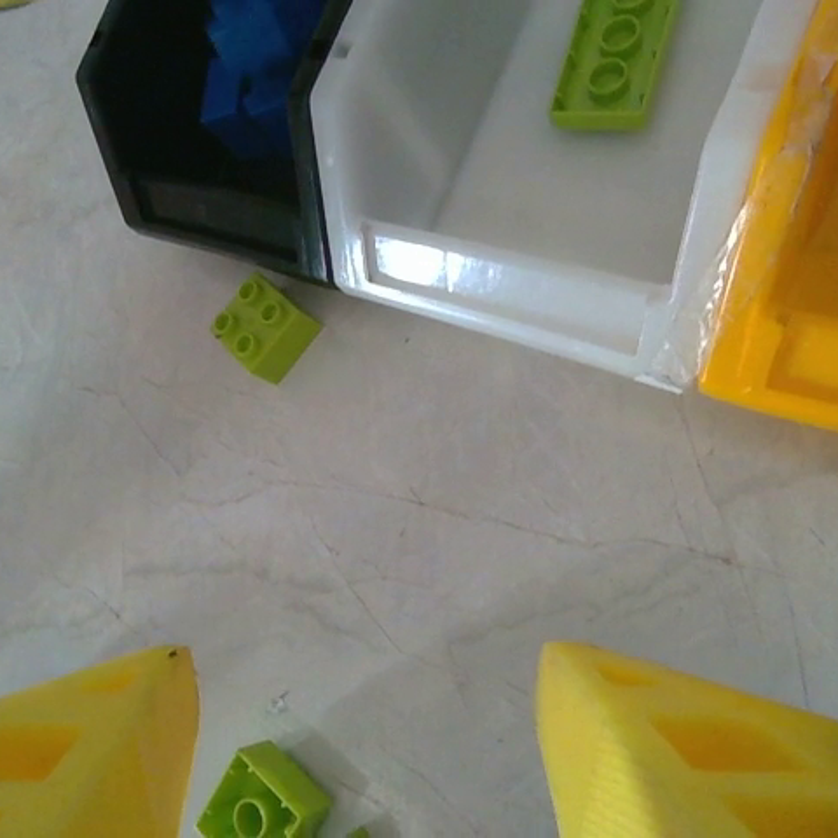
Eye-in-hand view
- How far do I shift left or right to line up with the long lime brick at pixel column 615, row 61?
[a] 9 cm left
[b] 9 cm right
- b
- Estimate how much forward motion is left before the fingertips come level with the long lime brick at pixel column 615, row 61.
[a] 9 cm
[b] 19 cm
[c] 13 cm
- b
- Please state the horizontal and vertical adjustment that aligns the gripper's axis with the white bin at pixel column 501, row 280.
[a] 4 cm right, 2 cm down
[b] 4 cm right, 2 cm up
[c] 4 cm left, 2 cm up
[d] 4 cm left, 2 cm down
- b
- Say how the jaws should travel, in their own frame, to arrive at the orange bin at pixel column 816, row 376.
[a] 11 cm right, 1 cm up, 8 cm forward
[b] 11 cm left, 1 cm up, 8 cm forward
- a
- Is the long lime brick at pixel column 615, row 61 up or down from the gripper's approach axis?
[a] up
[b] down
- a
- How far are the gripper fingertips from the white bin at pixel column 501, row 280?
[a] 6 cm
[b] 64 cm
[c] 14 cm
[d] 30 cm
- c
